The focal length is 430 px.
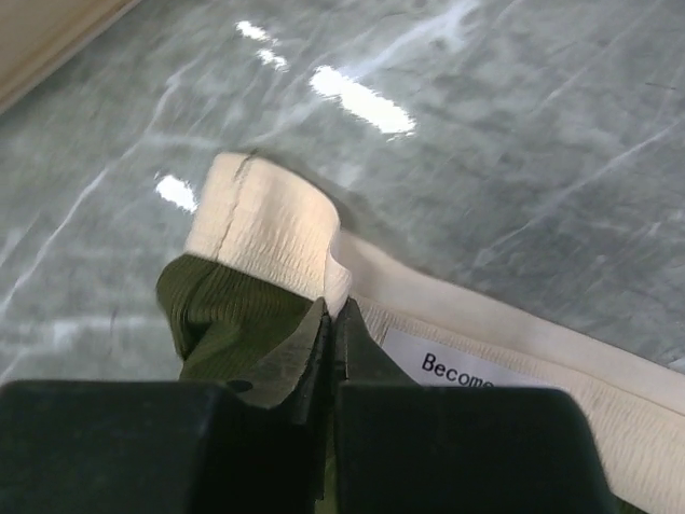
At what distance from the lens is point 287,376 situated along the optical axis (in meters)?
0.081

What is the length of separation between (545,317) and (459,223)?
0.044 meters

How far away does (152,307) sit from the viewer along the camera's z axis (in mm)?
171

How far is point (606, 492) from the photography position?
0.029m

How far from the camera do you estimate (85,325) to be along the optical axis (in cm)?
18.0

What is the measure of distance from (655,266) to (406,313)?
0.270 ft

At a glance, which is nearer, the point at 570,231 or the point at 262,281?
the point at 570,231

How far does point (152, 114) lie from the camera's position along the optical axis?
154mm

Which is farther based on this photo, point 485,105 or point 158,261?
point 158,261

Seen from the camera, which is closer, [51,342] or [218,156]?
[218,156]

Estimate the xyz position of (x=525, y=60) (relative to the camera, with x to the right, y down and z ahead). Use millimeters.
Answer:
(57, -61, 128)

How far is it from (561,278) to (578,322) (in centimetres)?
1.7

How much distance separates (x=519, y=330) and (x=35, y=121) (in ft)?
0.643

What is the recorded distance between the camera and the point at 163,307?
0.162 m

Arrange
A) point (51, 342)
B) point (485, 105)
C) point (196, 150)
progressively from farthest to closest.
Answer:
point (51, 342)
point (196, 150)
point (485, 105)

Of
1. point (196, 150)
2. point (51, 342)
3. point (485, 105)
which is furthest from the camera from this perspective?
point (51, 342)

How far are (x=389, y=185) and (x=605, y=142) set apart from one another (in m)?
0.068

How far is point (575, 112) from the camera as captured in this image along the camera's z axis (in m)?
0.129

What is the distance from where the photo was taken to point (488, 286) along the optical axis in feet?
0.476

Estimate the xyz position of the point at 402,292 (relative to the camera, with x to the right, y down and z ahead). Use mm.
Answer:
(21, 13, 150)

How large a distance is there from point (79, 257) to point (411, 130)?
5.52 inches

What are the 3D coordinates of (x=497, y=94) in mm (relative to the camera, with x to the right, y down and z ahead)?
(49, -51, 132)

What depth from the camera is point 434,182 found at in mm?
141
